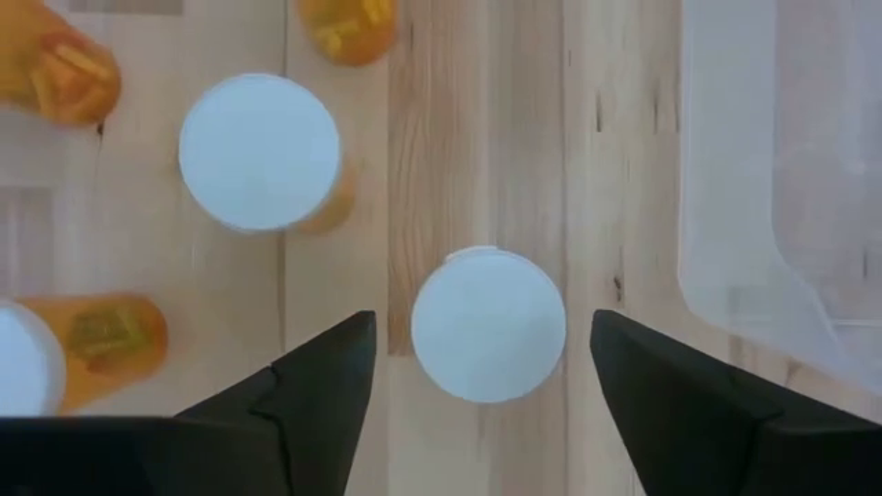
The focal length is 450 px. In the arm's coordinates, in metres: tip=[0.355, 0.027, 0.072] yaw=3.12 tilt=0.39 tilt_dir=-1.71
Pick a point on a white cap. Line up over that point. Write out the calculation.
White cap: at (488, 321)
Going straight down, the gripper lands at: (476, 317)
Offset right in the image ~ 0.004 m
Offset up in the image ~ -0.001 m
Image right, in the arm's axes = (cos(yaw), sin(yaw)) = (cos(3.12), sin(3.12)) = (-1.000, 0.022)
Image up, in the arm's axes = (-sin(yaw), cos(yaw)) = (-0.022, -1.000)
Move = offset right * image right + offset up * image up = 0.004 * (-1.000, 0.022) + (-0.001) * (-0.022, -1.000) = (-0.004, 0.001) m
New position = tip + move = (0.355, 0.027) + (-0.004, 0.001) = (0.351, 0.028) m
Distance to move = sqrt((-0.004)**2 + 0.001**2) = 0.004 m
Already lined up (within 0.02 m)? 0.004 < 0.02, so yes
